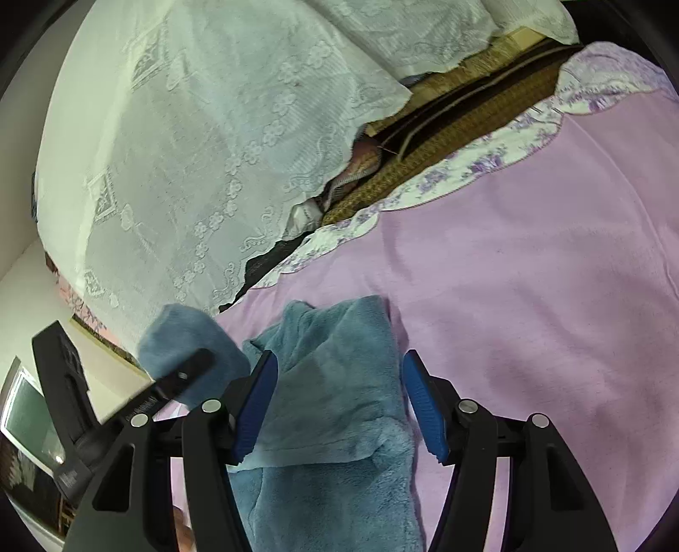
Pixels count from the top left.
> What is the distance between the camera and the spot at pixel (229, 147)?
Roughly 0.43 meters.
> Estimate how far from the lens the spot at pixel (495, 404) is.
Roughly 0.14 meters.
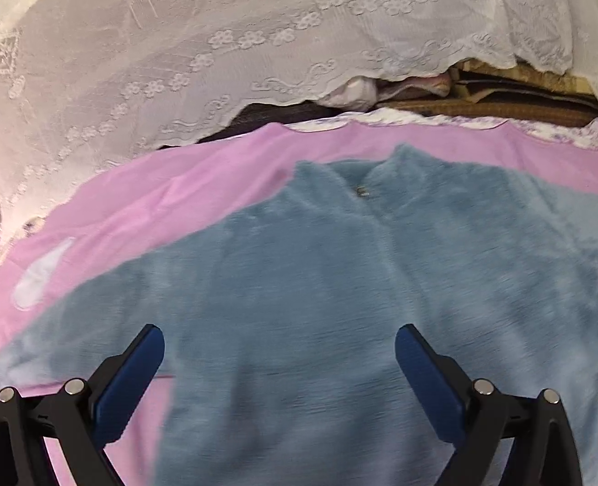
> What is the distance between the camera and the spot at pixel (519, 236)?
Roughly 0.18 meters.
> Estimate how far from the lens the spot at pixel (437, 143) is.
Roughly 0.30 meters.
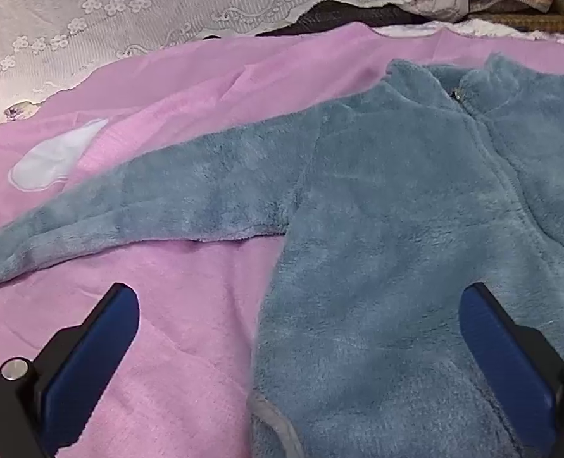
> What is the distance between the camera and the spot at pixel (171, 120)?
Roughly 0.40 meters.
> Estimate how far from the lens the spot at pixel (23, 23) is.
Roughly 0.64 meters.
